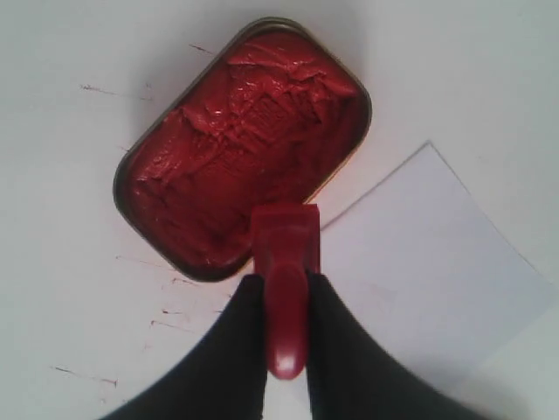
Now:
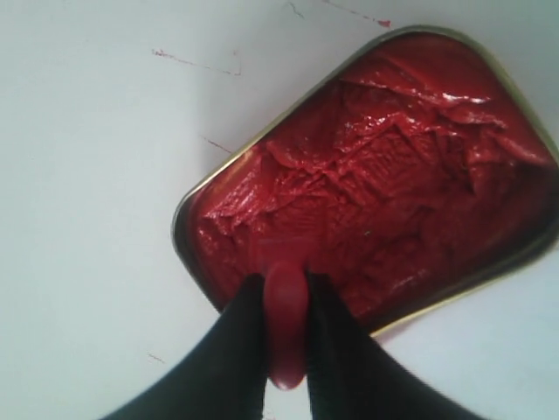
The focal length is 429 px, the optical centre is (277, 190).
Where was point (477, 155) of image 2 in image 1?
[316, 95]
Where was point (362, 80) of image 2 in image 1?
[240, 62]
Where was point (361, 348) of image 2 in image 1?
on the gripper
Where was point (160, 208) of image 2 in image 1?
[89, 207]
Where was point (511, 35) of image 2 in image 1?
[320, 31]
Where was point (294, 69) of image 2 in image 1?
[193, 72]
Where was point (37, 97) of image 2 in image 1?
out of view
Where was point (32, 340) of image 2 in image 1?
out of view
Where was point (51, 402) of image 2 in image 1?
out of view
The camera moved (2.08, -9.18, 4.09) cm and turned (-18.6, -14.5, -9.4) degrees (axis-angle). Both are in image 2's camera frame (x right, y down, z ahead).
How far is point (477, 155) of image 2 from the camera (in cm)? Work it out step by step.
In image 1: (316, 95)
Lens distortion: small
Without the rotation = (316, 95) rotated by (18.6, 14.5, 9.4) degrees = (477, -62)
Shift in y = -62 - 155 = -217 px
Pixels from centre = -62 - 190 = -252 px
Depth = (focal length * move down - pixels from centre * move ahead) / shift = (429 * (-9.18) - (-252) * 4.09) / (-217) = (-3938.22 - (-1030.68)) / (-217) = -2907.54 / (-217) = 13.4 cm
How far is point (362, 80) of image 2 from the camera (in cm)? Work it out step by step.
In image 1: (240, 62)
Lens distortion: small
Without the rotation = (240, 62) rotated by (18.6, 14.5, 9.4) degrees = (392, -113)
Shift in y = -113 - 80 = -193 px
Pixels from centre = -113 - 190 = -303 px
Depth = (focal length * move down - pixels from centre * move ahead) / shift = (429 * (-9.18) - (-303) * 4.09) / (-193) = (-3938.22 - (-1239.27)) / (-193) = -2698.95 / (-193) = 14.0 cm
